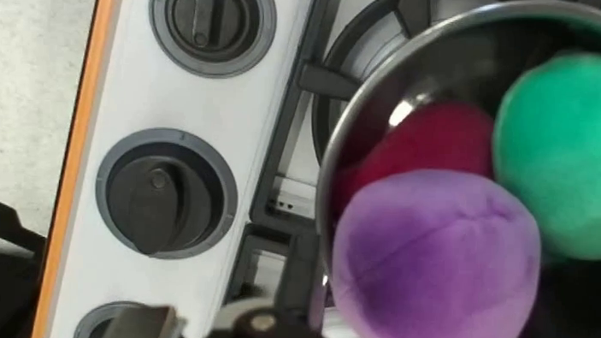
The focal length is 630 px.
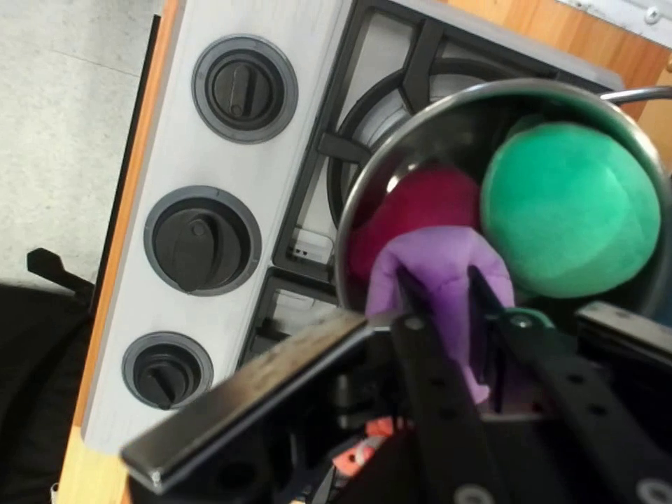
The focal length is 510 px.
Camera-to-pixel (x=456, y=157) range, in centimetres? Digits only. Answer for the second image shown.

20.3

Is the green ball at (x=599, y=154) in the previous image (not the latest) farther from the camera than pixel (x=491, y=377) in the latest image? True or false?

true

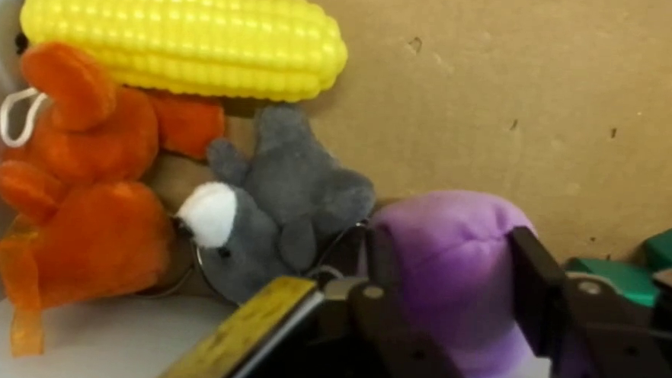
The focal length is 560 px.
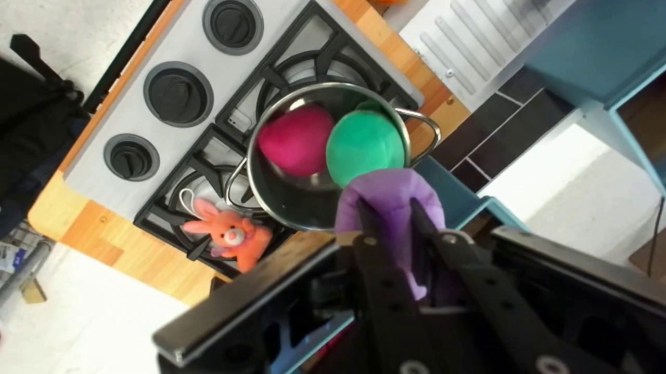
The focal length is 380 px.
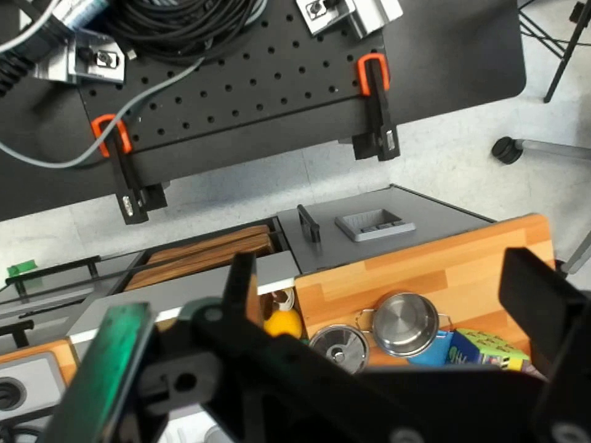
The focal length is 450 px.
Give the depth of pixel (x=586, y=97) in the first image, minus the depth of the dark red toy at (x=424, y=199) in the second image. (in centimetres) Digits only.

-3.5

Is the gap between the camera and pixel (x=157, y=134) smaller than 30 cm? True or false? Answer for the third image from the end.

true

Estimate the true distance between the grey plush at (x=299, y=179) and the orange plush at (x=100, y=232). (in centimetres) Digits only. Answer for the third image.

6.1

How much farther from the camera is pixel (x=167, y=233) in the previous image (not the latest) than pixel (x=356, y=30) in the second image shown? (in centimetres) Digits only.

16.6

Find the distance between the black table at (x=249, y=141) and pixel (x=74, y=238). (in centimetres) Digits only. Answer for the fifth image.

87.0

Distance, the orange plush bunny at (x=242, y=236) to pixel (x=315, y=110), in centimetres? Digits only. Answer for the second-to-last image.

14.3

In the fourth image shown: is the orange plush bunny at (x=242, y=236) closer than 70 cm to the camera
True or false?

true

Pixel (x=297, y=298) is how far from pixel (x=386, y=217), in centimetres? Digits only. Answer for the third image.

5.4

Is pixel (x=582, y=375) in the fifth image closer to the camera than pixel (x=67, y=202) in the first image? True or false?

true

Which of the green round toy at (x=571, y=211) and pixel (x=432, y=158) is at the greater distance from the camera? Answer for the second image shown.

pixel (x=432, y=158)

